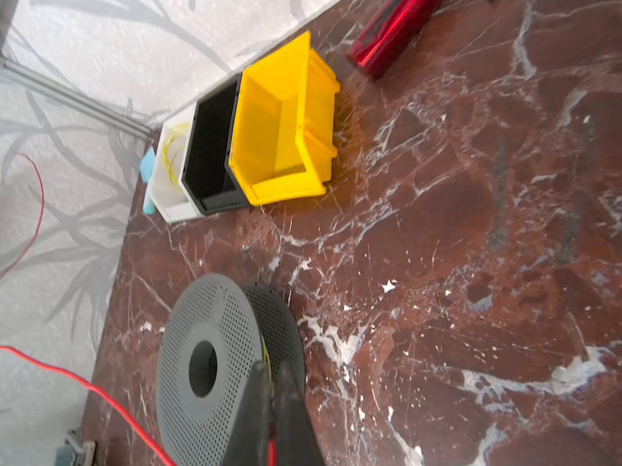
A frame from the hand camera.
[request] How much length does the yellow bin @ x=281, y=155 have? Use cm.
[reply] Approx. 18.8 cm.
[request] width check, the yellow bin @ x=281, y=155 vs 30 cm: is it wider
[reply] No.
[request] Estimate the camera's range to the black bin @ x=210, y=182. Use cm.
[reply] Approx. 53.0 cm.
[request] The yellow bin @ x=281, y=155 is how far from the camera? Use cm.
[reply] Approx. 46.5 cm.
